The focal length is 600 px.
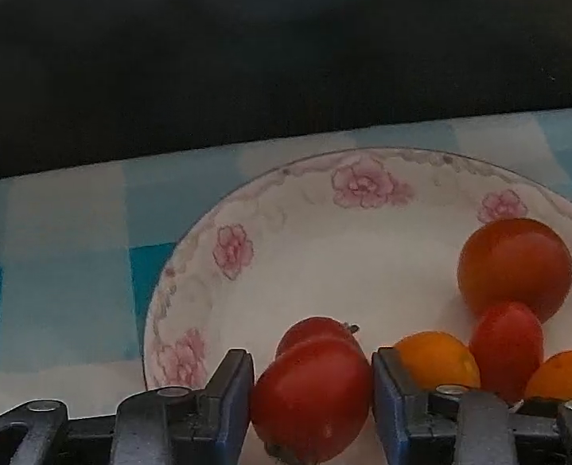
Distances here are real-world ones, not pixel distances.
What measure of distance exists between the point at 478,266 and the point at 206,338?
0.097m

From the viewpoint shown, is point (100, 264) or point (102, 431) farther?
point (100, 264)

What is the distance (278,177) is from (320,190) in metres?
0.019

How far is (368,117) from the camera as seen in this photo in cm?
29.7

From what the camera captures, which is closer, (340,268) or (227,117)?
(340,268)

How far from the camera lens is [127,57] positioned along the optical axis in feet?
0.796

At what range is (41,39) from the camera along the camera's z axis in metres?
0.225

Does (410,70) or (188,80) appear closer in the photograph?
(188,80)

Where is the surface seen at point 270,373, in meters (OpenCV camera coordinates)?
(-0.004, 0.034, 0.141)

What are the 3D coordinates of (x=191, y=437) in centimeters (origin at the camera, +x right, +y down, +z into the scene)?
(-1.8, 3.7, 10.4)

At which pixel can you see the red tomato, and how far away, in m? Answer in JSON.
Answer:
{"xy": [313, 404], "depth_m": 0.135}

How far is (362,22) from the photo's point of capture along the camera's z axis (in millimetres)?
257

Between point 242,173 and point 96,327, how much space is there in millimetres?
102

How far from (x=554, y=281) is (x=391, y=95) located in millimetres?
137

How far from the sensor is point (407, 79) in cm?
28.6

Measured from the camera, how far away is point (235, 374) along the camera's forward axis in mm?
130

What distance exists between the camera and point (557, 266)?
19.3cm

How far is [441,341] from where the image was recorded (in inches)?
6.69
